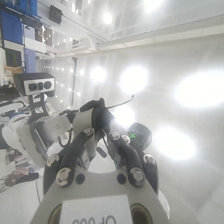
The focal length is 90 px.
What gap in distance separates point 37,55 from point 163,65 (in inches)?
258.87

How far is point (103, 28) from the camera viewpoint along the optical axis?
453.1cm

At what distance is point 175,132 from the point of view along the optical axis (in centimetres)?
331.2

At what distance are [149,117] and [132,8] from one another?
405.4cm

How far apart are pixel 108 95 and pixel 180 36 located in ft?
10.754

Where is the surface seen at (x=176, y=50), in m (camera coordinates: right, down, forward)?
(1.891, -1.866, 3.044)

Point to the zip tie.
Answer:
[121, 103]

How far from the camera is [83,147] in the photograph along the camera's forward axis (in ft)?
0.265

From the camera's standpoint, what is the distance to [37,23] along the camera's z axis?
393.5cm

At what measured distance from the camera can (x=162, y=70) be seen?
3.331 m

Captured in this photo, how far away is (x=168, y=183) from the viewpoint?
3539 mm

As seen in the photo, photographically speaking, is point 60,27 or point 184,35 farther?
point 60,27

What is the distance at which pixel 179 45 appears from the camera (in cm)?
298.4

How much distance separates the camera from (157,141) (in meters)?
3.693

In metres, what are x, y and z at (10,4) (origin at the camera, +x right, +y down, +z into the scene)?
(-3.716, -3.957, 3.082)

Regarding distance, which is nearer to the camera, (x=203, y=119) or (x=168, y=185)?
(x=203, y=119)

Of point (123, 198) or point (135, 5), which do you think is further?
point (135, 5)

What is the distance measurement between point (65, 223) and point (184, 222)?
5.266 metres
